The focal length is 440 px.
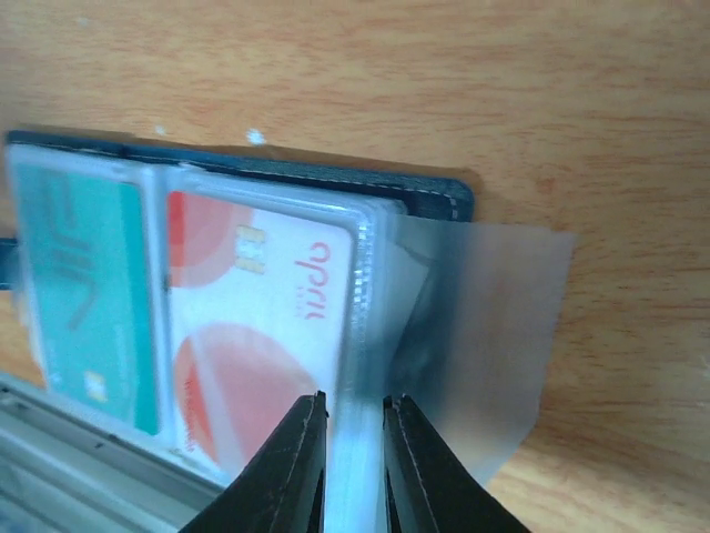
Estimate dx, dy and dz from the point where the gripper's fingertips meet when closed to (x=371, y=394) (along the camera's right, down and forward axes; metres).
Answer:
(0.004, -0.003, 0.008)

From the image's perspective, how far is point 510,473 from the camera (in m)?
0.105

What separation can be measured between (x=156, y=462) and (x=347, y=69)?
0.188m

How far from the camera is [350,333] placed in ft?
0.322

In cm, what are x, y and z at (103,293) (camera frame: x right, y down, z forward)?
(-7.7, 0.9, 13.4)

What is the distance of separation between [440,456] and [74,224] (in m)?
0.124

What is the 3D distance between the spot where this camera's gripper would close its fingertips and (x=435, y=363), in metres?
0.023

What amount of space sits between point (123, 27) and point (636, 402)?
15.8 cm

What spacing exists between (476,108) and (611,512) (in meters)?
0.094

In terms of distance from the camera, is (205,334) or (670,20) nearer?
(670,20)

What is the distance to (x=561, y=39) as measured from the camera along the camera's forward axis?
0.257 feet

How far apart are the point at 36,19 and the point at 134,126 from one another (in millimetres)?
49

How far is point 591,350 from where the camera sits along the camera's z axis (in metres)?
0.090

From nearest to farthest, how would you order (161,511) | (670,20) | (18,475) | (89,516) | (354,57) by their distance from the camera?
(670,20) < (354,57) < (161,511) < (89,516) < (18,475)

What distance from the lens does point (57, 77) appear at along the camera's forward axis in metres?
0.137

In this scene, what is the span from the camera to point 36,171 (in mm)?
134

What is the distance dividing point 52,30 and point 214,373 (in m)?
0.116

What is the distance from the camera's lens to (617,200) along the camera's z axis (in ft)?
0.266

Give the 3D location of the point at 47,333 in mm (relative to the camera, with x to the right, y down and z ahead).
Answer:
(-109, 25, 155)

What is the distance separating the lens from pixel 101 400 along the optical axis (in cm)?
15.0

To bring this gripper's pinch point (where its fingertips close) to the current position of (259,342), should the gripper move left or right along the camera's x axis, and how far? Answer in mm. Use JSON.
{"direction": "left", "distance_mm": 24}

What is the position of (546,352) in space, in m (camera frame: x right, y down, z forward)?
(0.042, 0.019, 0.094)

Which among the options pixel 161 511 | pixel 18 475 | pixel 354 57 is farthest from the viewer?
pixel 18 475

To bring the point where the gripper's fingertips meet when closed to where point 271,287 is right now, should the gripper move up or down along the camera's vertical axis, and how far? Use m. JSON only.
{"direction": "up", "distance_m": 0.028}

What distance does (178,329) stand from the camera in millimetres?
124

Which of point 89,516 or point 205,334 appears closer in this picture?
point 205,334

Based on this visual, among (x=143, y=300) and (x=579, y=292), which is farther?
(x=143, y=300)
